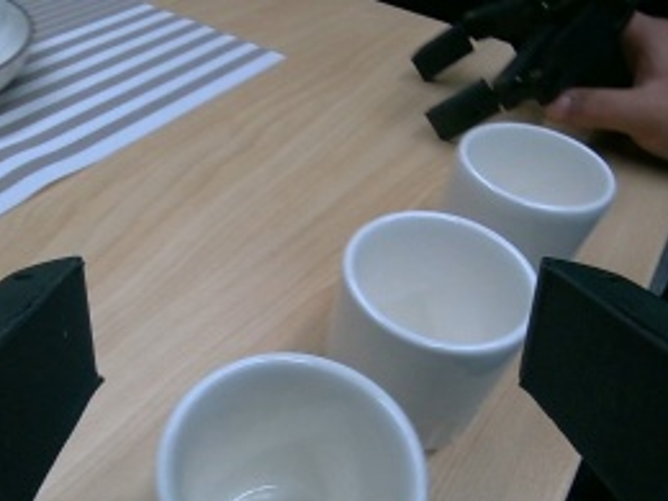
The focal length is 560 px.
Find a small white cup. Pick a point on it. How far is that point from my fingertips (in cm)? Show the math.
Where the fingertips would meet: pixel (302, 284), depth ≈ 10.8 cm
Small white cup: pixel (533, 186), depth ≈ 24.1 cm
Forward = object depth - fingertip depth = 24.1 - 10.8 = 13.3 cm
Right of the fingertips ≈ 10.6 cm
Down from the fingertips ≈ -4.9 cm
Total distance = √(forward² + right² + down²) = √(13.3² + 10.6² + (-4.9)²) = 17.7 cm
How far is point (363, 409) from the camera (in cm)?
15.4
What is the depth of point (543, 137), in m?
0.239
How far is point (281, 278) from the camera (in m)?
0.269
